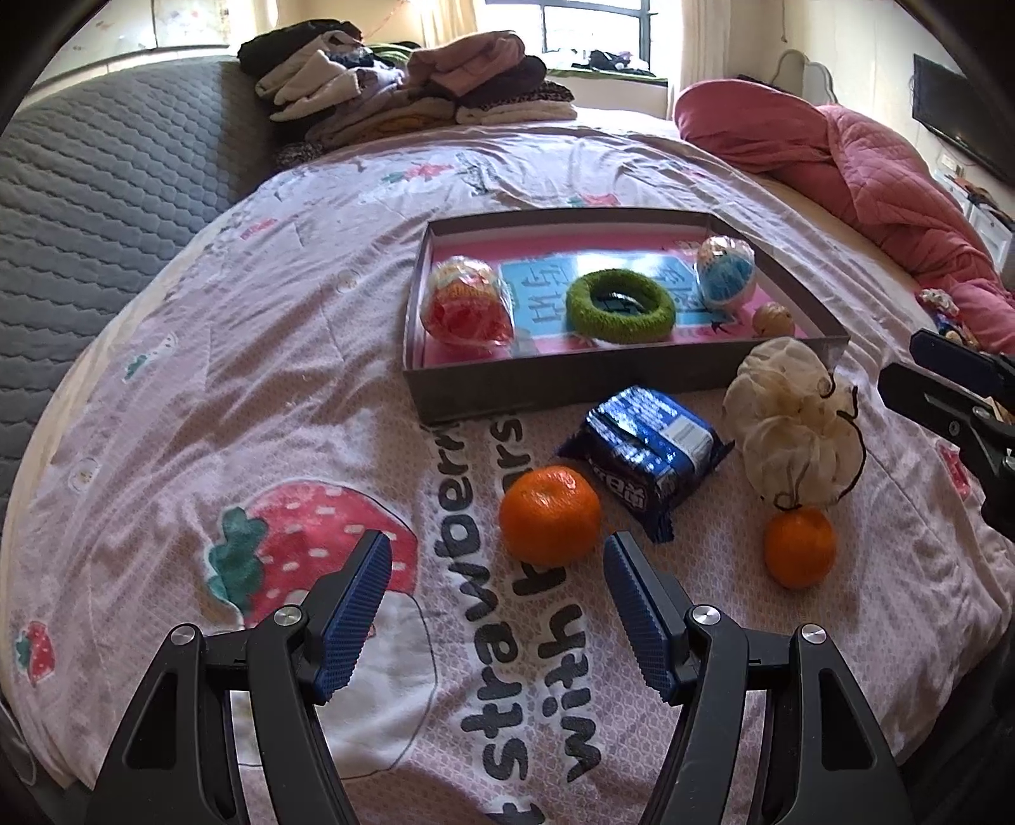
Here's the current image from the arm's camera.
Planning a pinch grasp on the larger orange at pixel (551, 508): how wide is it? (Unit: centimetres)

3.8 cm

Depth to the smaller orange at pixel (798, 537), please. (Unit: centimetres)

12.6 cm

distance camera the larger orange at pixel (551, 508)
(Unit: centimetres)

13.9 cm

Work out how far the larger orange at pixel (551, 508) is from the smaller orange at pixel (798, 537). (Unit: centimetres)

10.9 cm

